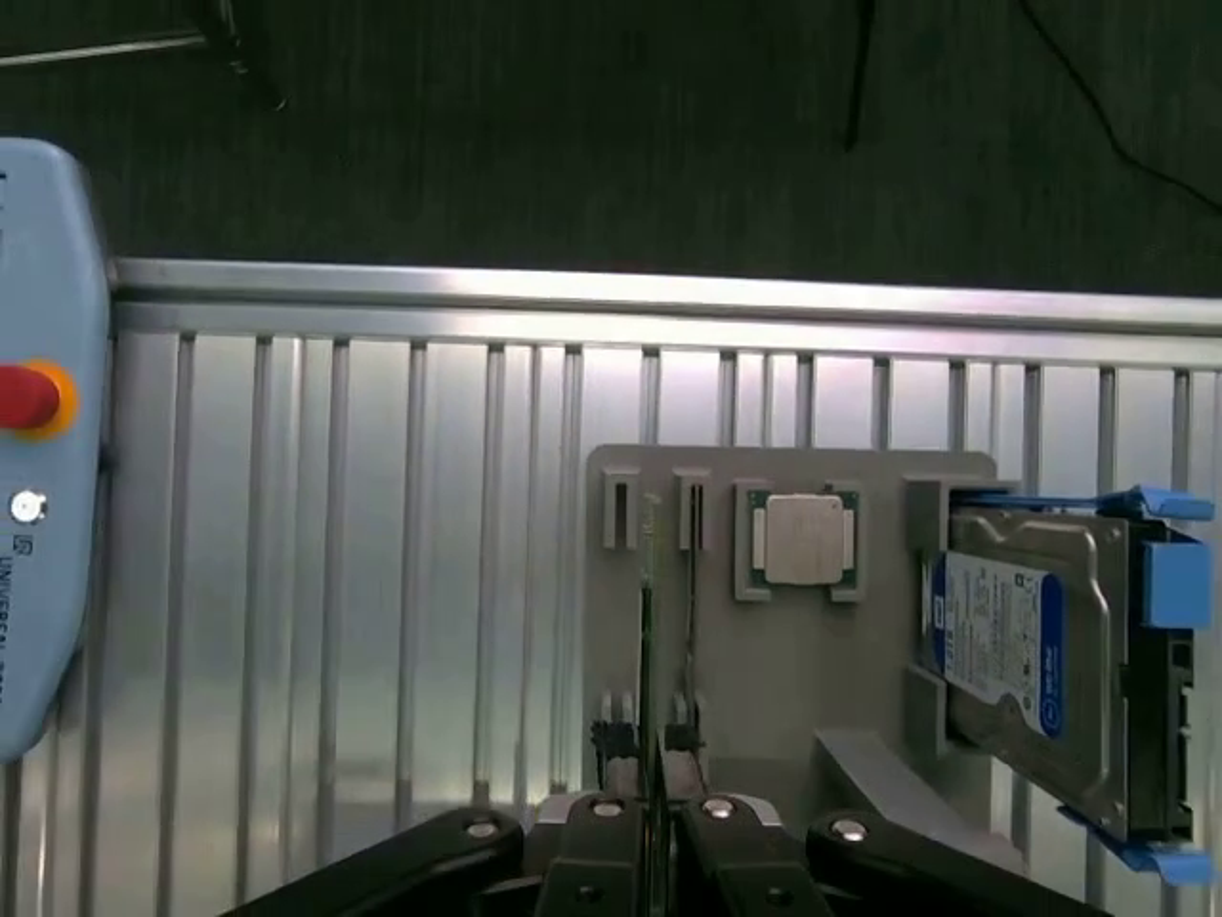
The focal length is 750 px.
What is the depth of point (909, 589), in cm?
37.7
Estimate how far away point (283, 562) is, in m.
0.381
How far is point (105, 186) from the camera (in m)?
1.206
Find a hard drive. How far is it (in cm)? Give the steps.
Location: (1062, 686)
Edges: (1056, 512), (1056, 797)
Span in the image = 797 − 512 = 285 px
Physical span ≈ 10.0 cm
Depth = focal length × physical span / span in the image = 750 × 10.0 / 285 = 26.3 cm
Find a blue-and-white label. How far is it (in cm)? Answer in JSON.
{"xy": [995, 610], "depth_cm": 30.3}
